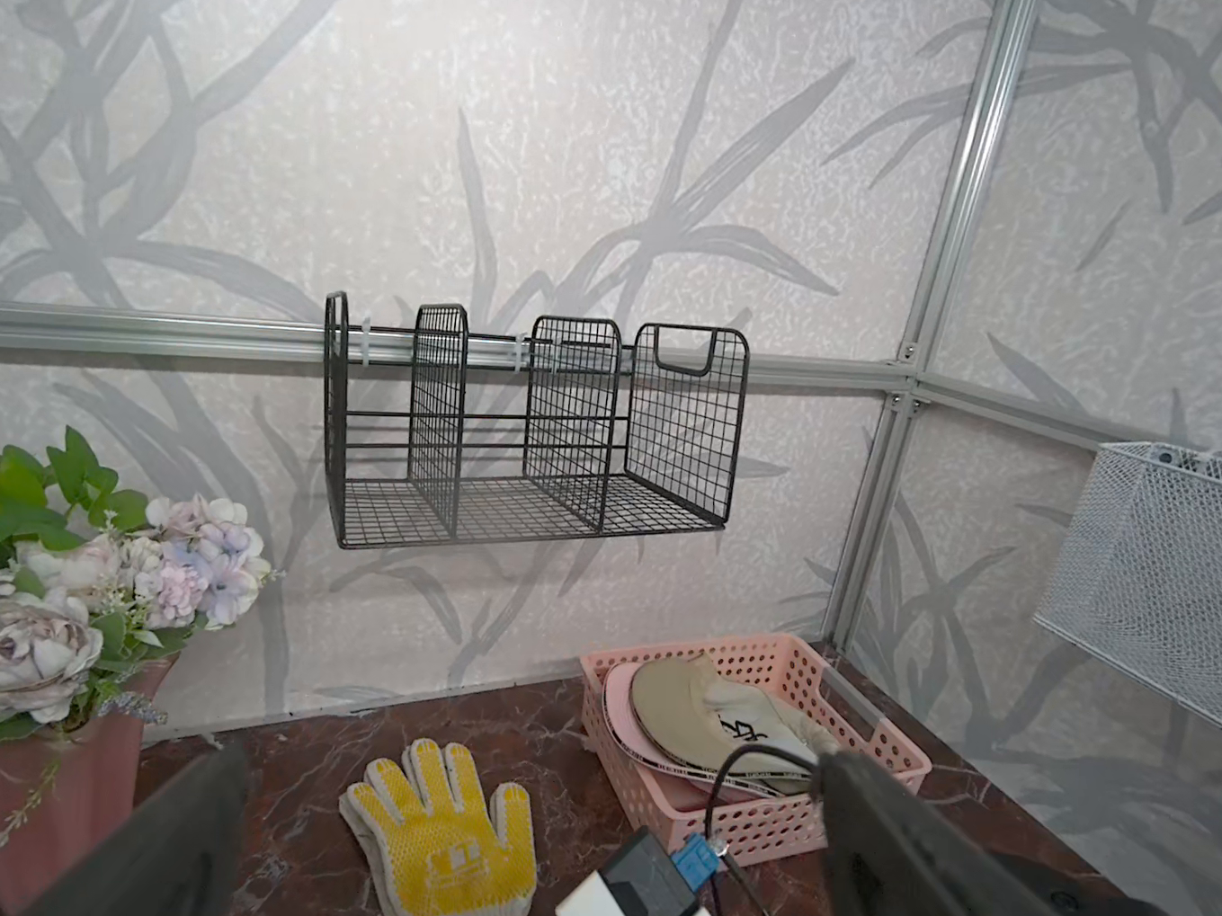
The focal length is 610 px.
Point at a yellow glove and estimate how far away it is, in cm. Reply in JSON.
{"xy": [457, 873], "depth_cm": 50.1}
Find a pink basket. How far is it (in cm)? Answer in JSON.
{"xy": [769, 828], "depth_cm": 54.0}
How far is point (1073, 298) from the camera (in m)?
0.683
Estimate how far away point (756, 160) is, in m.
0.694
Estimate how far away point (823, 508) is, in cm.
89.5
